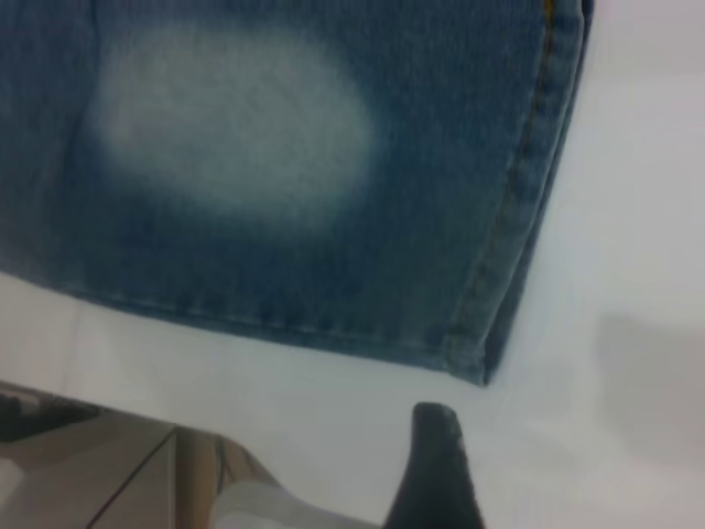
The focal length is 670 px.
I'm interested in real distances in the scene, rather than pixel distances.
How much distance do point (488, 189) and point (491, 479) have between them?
217mm

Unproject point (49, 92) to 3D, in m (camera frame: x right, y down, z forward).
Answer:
(-0.178, -0.107, 0.406)

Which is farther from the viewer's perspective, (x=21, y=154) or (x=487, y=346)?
(x=21, y=154)

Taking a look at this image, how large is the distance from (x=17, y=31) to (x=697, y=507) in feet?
1.457

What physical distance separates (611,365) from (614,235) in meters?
0.054

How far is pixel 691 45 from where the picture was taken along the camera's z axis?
0.861 ft

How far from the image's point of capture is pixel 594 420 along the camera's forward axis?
0.285 m

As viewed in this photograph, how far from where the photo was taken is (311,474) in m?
0.343

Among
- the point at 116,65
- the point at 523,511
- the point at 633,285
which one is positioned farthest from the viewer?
the point at 116,65

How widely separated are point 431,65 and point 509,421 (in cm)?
16.4

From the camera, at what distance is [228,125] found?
353 mm

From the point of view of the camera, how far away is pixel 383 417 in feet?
1.068

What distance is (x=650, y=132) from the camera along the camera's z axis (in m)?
0.270

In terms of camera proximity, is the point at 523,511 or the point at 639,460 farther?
the point at 639,460

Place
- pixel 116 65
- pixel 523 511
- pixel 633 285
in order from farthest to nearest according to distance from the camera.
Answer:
pixel 116 65 → pixel 633 285 → pixel 523 511

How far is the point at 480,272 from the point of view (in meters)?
0.300

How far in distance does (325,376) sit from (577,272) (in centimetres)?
13.1

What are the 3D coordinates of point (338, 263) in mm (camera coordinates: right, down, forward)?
(-4, -3, 331)

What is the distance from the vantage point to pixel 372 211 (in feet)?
1.056

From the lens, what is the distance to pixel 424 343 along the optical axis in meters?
0.311

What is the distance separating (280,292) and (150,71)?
0.145 m

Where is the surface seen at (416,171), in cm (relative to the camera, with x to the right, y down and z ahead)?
(3.3, -4.6, 31.2)
